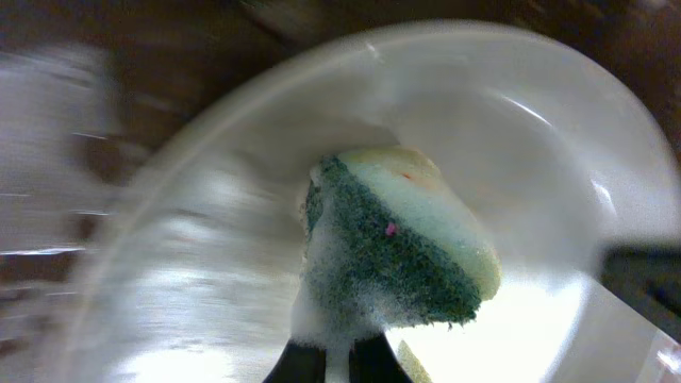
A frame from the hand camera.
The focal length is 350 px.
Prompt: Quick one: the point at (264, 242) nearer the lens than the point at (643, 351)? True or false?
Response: true

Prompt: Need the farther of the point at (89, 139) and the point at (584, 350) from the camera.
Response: the point at (584, 350)

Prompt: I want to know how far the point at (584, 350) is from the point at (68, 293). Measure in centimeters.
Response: about 18.6 cm

